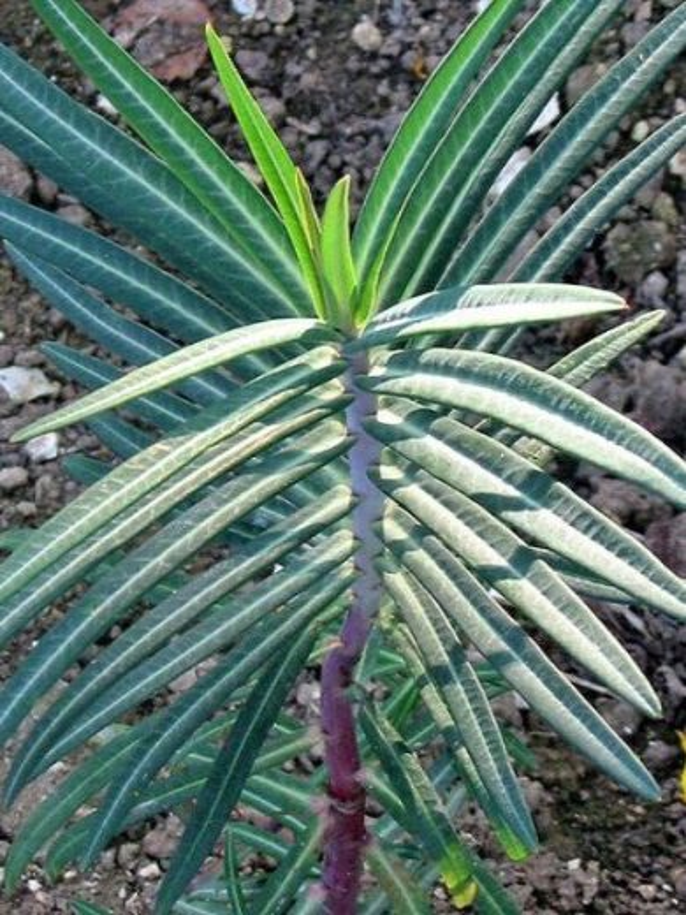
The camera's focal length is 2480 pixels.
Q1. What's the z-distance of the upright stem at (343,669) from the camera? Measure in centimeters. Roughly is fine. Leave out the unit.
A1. 74

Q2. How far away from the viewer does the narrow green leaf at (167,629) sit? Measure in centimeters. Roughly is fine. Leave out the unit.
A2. 65

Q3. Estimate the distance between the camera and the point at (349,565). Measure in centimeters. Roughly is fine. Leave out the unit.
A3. 70

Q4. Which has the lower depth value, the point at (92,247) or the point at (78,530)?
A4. point at (78,530)

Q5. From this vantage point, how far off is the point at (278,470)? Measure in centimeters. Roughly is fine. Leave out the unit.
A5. 65

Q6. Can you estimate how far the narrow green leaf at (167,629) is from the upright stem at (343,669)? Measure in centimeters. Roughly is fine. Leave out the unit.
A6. 11

